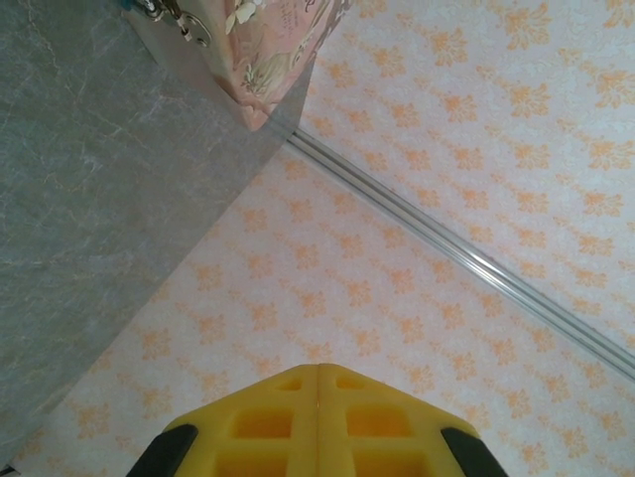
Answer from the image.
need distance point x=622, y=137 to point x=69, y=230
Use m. 0.606 m
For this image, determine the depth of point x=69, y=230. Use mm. 312 mm
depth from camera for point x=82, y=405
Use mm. 606 mm
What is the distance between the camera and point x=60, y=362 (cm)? 44.9 cm
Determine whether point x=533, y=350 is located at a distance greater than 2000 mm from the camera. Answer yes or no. No
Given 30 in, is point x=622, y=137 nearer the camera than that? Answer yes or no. Yes
